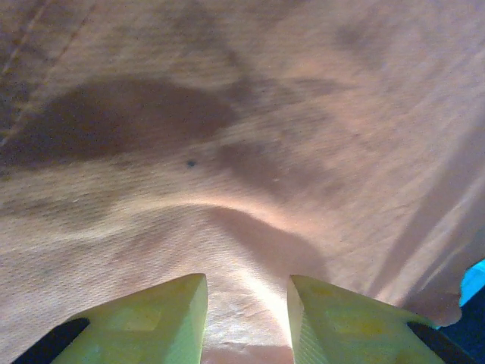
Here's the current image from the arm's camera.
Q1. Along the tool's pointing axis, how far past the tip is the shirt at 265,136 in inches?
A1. about 1.3 in

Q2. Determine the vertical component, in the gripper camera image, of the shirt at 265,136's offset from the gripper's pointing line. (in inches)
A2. up 1.5 in

